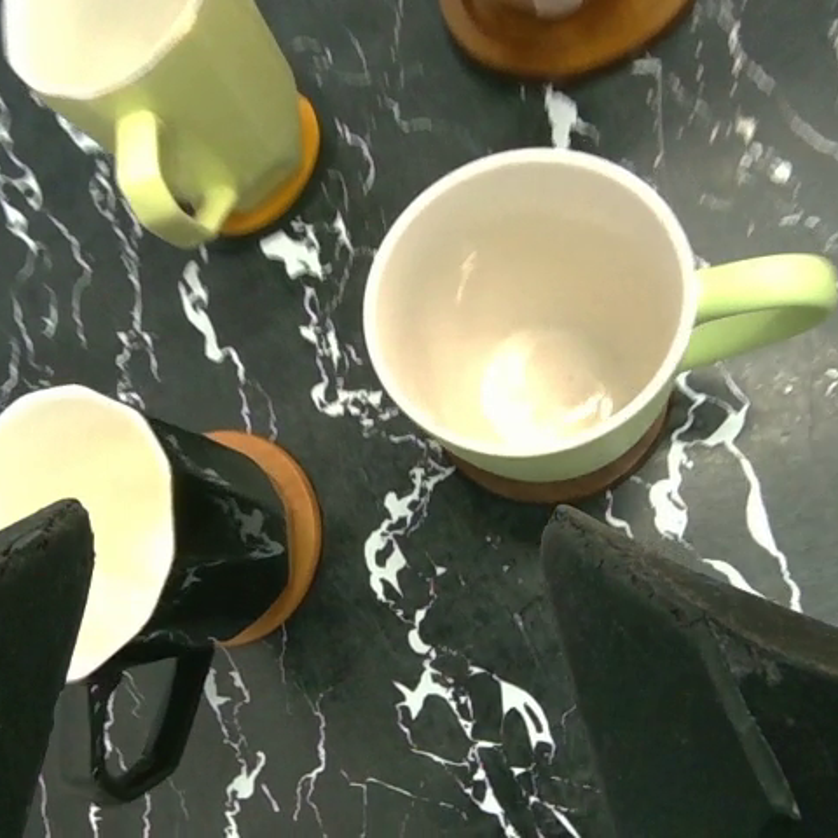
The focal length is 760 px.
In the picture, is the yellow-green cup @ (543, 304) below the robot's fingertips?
no

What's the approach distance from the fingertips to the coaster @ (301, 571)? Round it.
about 7 cm

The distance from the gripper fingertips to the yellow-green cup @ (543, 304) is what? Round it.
about 14 cm

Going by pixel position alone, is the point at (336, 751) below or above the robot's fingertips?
below

